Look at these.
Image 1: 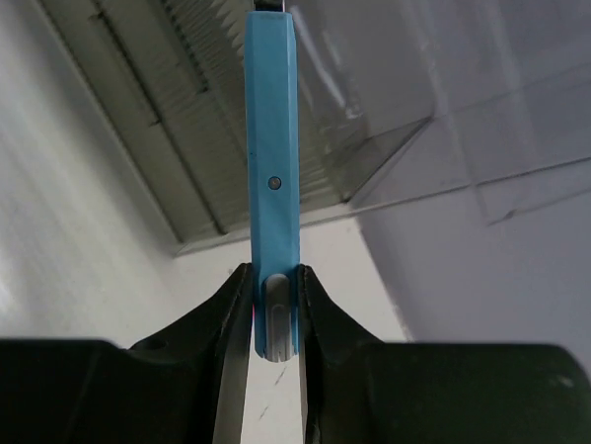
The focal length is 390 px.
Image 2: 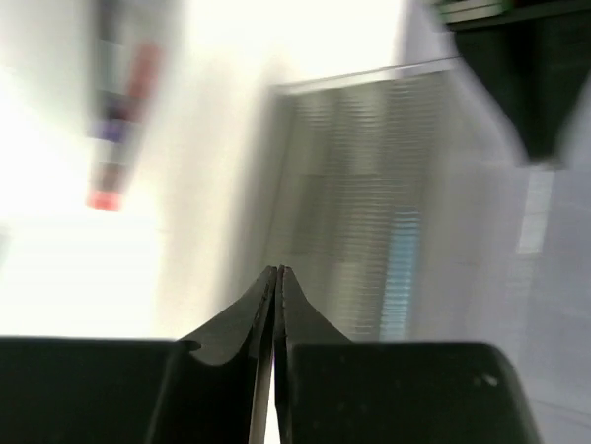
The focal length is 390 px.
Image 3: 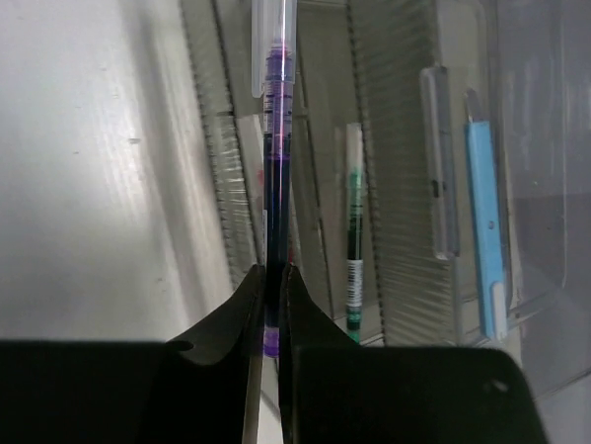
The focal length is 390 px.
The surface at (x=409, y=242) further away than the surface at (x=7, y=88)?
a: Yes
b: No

b

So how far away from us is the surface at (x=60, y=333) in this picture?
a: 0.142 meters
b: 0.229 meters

b

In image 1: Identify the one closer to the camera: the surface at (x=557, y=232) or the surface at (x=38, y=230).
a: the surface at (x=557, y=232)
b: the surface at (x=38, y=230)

b

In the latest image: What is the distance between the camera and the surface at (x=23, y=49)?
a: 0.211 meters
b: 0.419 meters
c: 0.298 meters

a

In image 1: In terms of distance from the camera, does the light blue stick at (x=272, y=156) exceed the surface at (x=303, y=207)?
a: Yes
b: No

b

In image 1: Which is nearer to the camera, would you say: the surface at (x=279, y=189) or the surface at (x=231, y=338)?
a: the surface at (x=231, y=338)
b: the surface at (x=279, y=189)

a

